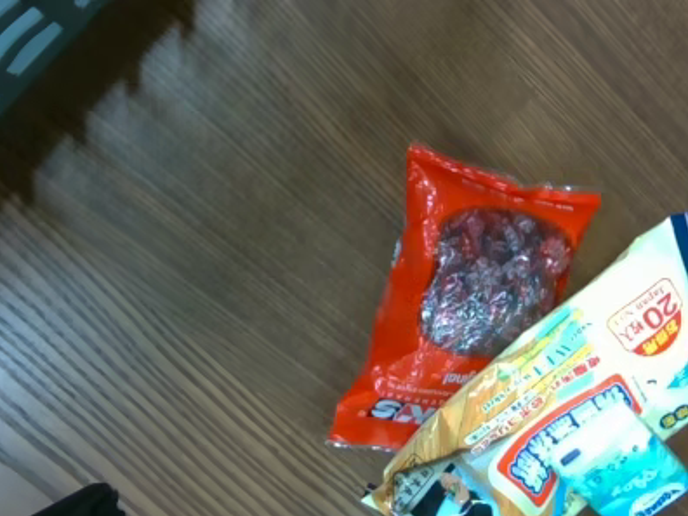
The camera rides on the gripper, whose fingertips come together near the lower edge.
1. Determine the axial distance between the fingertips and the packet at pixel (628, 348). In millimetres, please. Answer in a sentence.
The along-axis distance from the fingertips to the packet at pixel (628, 348) works out to 178 millimetres.
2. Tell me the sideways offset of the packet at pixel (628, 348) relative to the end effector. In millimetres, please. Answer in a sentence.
Lining my fingers up with the packet at pixel (628, 348) takes a sideways move of 112 millimetres to the right.
